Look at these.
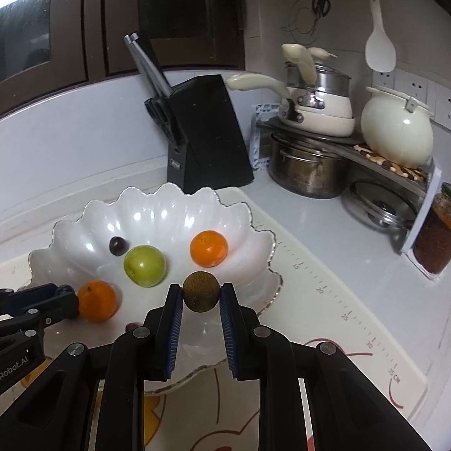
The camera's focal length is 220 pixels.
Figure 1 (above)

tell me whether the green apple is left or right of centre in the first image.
left

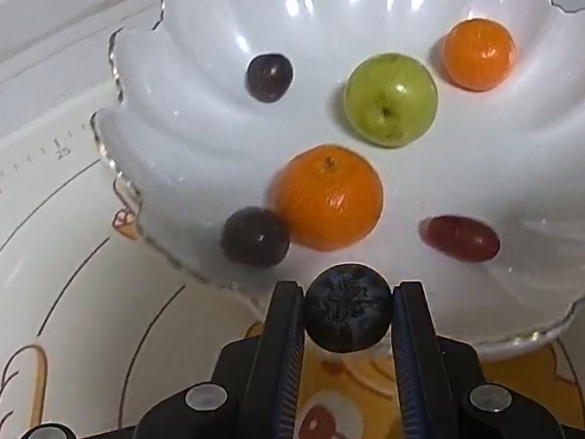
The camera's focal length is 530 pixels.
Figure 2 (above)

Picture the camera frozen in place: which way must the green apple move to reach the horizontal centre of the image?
left

